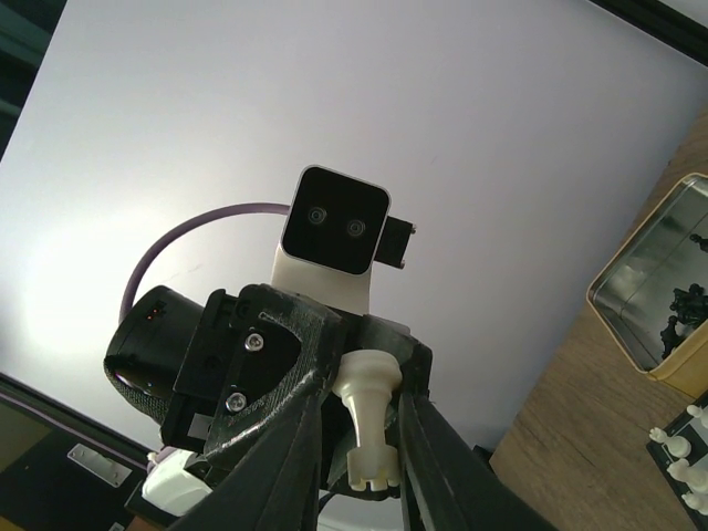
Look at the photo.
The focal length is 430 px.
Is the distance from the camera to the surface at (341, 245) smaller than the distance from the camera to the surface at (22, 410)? Yep.
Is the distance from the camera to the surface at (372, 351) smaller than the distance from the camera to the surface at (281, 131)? Yep.
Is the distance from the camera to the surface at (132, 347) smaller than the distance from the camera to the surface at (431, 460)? Nope.
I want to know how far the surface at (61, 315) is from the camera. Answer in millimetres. 713 mm.
